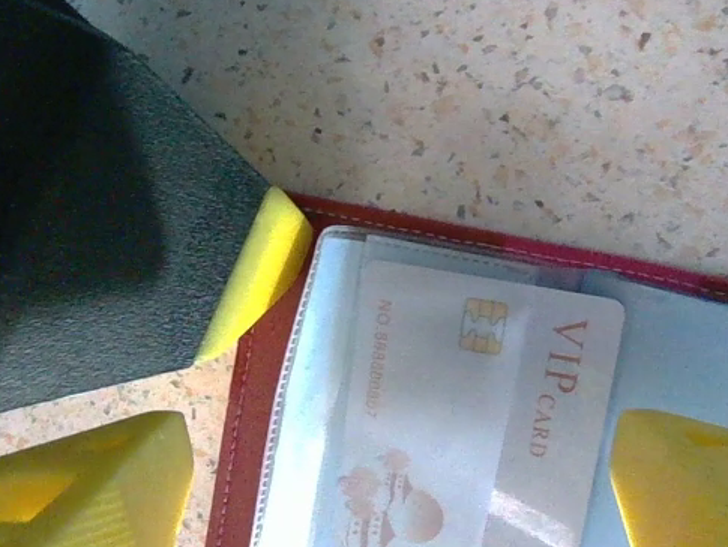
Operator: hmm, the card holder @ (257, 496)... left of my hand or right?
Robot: left
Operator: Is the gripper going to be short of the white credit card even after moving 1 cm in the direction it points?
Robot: Yes
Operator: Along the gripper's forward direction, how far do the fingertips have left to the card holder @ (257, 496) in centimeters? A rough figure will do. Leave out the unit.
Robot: 4
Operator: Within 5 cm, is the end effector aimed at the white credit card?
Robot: Yes
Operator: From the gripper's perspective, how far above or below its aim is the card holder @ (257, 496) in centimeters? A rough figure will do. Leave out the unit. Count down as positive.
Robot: 6
